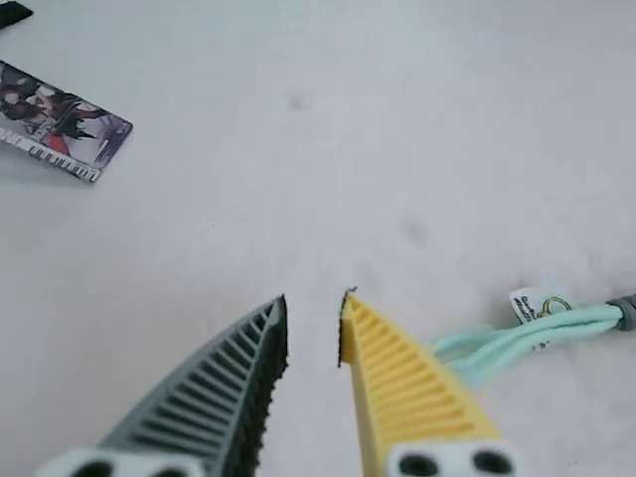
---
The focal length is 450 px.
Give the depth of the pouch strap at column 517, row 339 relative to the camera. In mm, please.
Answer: 183 millimetres
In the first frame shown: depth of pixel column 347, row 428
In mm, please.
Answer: 196 millimetres
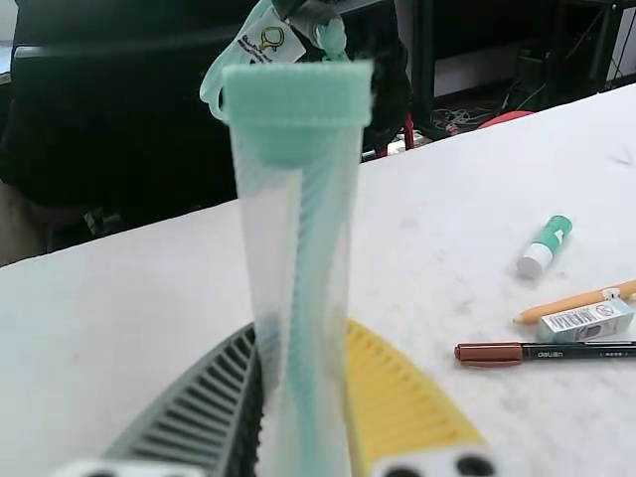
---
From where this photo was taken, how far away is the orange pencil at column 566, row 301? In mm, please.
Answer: 319 millimetres
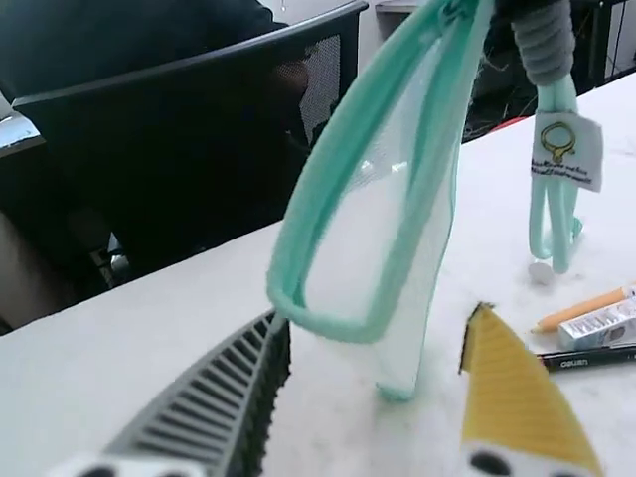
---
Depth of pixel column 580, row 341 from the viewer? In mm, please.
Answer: 276 millimetres
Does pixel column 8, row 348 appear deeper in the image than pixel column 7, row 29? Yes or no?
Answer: No
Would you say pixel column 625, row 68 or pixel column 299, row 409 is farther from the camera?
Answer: Pixel column 625, row 68
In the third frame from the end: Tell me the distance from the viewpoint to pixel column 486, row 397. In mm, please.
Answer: 198 millimetres
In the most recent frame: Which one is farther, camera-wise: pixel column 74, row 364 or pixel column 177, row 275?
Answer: Pixel column 177, row 275
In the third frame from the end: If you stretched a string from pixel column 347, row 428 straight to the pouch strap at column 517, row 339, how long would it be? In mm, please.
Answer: 81 millimetres
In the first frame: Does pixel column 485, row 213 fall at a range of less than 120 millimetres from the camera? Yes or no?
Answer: No
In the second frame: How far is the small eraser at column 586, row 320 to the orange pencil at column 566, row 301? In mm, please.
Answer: 24 millimetres
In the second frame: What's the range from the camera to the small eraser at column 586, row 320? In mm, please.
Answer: 297 millimetres
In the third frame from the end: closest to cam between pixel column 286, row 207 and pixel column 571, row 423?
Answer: Pixel column 571, row 423
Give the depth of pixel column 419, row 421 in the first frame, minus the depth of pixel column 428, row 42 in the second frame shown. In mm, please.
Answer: -1957 millimetres
